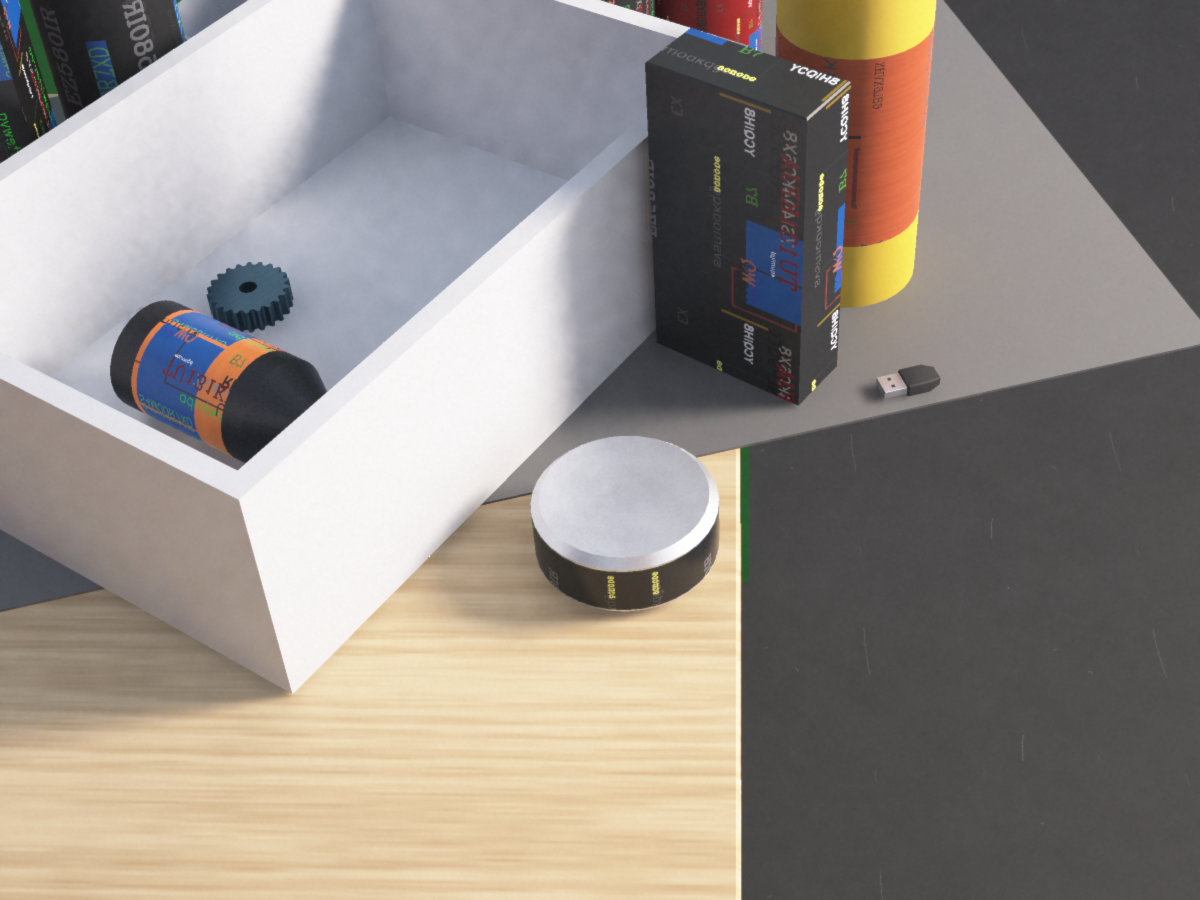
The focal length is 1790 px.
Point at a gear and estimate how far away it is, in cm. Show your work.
Position in the image: (250, 296)
Edges: (209, 305), (290, 289)
Size in the image = sqrt((290 - 209)^2 + (305 - 289)^2) = 83 px
Physical size ≈ 4.3 cm
Distance from the camera = focal length * physical size / size in the image = 1790 * 4.3 / 83 = 92.7 cm
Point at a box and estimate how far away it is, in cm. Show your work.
Position in the image: (747, 210)
Edges: (651, 212), (843, 221)
Size in the image = sqrt((843 - 651)^2 + (221 - 212)^2) = 192 px
Physical size ≈ 9.5 cm
Distance from the camera = focal length * physical size / size in the image = 1790 * 9.5 / 192 = 88.6 cm
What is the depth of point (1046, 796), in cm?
168.8
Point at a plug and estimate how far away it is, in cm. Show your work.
Position in the image: (908, 381)
Edges: (878, 388), (938, 375)
Size in the image = sqrt((938 - 878)^2 + (388 - 375)^2) = 61 px
Physical size ≈ 3.1 cm
Distance from the camera = focal length * physical size / size in the image = 1790 * 3.1 / 61 = 91.0 cm
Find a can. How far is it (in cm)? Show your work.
Position in the image: (625, 523)
Edges: (532, 523), (718, 523)
Size in the image = 718 - 532 = 186 px
Physical size ≈ 8.3 cm
Distance from the camera = focal length * physical size / size in the image = 1790 * 8.3 / 186 = 79.9 cm
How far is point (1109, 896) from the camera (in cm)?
160.8
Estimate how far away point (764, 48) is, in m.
1.133
